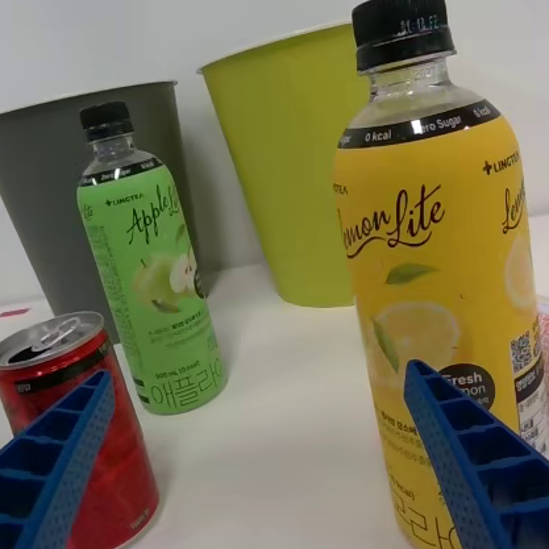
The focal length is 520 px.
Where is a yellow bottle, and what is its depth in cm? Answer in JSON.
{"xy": [439, 256], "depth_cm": 15.8}
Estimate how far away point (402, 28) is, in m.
0.16
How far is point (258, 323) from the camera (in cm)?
46.6
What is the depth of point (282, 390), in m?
0.35
